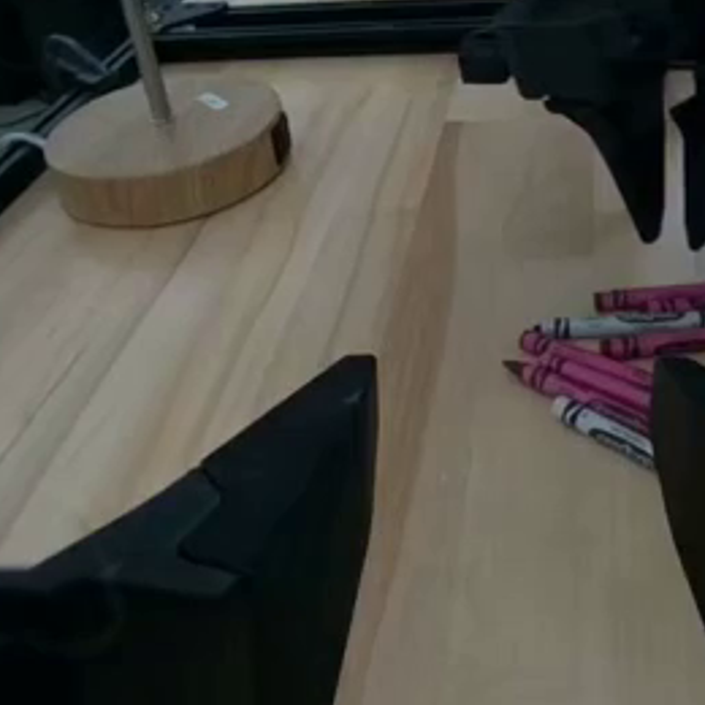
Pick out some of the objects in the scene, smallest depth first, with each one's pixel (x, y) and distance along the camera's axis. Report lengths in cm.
- white crayon: [576, 416]; 32.8 cm
- pink crayon: [600, 383]; 33.8 cm
- pink crayon: [549, 383]; 34.5 cm

